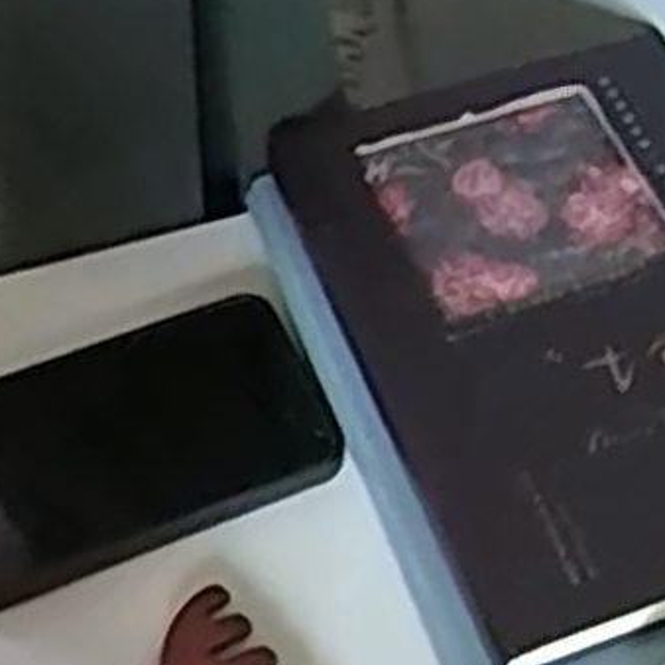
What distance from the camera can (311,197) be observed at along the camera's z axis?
449 millimetres

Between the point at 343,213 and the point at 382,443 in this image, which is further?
the point at 343,213

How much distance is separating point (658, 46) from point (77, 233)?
0.668 ft

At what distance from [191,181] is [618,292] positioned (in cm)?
14.7

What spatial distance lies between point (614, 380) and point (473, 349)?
4.1 centimetres

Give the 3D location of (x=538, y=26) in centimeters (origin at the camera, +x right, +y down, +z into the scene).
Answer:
(8.9, -13.3, 62.6)

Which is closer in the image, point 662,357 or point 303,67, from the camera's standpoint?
point 662,357

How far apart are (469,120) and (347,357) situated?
92 mm

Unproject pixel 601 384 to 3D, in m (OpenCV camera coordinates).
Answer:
(0.076, 0.015, 0.403)

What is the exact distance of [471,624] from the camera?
0.37 meters

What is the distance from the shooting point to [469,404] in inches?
15.63

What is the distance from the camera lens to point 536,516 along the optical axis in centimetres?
37.6

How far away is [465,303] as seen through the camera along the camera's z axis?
42.3cm

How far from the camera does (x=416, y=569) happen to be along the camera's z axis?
391 mm

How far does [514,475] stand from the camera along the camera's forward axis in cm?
38.3

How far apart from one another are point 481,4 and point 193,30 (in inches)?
10.41

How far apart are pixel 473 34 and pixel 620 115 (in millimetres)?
233

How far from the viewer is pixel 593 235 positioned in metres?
0.44

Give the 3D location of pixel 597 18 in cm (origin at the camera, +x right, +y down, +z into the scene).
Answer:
(10.8, -12.8, 58.7)

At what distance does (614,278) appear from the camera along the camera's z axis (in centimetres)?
43.0
